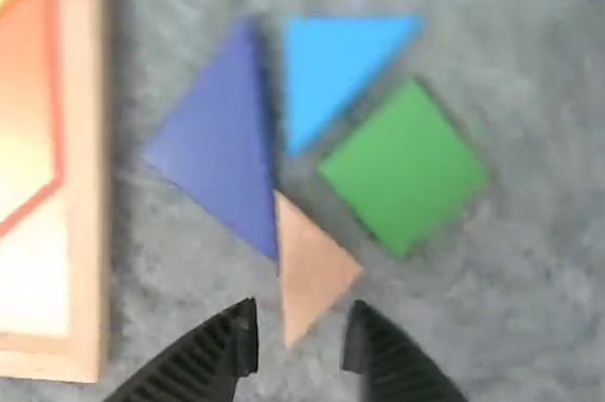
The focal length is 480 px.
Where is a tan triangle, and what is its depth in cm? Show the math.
Pixel: (309, 269)
Edge pixels: (280, 270), (360, 265)
Size in the image = √((360 - 280)² + (270 - 265)²) = 80 px
Real size ≈ 2.4 cm
Depth = focal length · real size / size in the image = 480 · 2.4 / 80 = 14.4 cm
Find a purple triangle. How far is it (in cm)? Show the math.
Pixel: (225, 156)
Edge pixels: (147, 146), (269, 138)
Size in the image = √((269 - 147)² + (146 - 138)²) = 122 px
Real size ≈ 3.3 cm
Depth = focal length · real size / size in the image = 480 · 3.3 / 122 = 13.0 cm
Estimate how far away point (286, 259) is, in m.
0.138
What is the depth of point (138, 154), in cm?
13.8
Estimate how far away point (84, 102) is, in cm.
12.4
